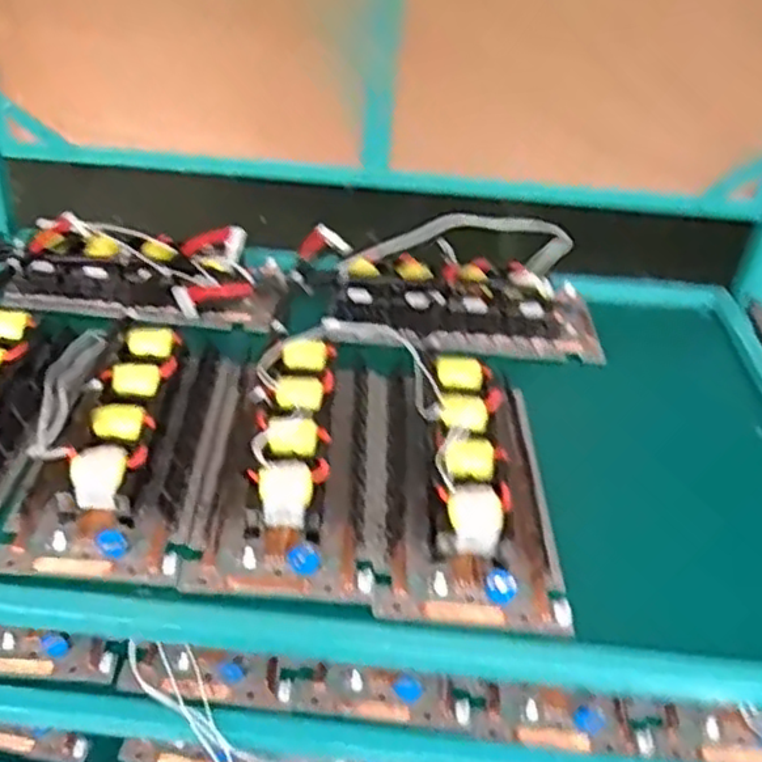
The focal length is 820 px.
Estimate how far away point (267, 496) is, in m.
0.629
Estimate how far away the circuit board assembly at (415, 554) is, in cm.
67.4
